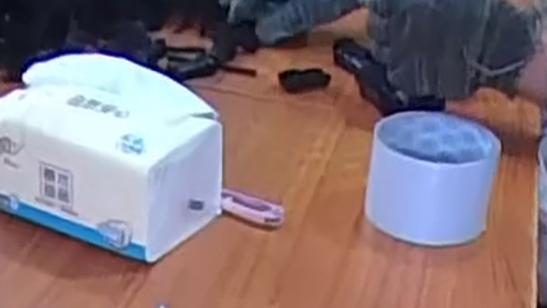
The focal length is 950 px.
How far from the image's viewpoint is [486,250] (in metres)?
0.616

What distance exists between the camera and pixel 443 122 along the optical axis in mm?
671

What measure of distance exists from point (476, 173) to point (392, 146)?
68 millimetres

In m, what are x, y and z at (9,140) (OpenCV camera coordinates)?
(-0.162, -0.009, 0.587)

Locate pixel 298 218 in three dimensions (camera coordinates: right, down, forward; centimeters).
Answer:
(1.7, 4.4, 64.6)

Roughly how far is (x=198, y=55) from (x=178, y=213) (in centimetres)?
30.2

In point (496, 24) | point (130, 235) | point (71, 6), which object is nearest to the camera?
point (130, 235)

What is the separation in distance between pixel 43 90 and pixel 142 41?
293 millimetres

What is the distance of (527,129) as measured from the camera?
2.610 feet

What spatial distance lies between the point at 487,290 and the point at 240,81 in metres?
0.349

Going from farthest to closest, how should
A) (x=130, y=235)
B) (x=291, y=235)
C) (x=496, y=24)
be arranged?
(x=496, y=24), (x=291, y=235), (x=130, y=235)

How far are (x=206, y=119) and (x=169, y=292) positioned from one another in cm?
11.7

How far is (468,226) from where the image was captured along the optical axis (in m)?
0.631

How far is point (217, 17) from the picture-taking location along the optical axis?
3.268 feet

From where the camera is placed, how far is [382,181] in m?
0.629

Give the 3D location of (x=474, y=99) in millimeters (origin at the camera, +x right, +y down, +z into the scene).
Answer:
(169, -46, 796)

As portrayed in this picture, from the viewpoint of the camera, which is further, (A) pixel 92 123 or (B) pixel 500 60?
(B) pixel 500 60

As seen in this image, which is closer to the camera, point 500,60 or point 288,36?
point 500,60

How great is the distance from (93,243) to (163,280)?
5.7 cm

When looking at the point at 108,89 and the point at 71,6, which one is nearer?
the point at 108,89

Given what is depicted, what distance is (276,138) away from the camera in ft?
2.518

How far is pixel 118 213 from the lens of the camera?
0.566 m

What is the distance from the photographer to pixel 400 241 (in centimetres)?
62.1
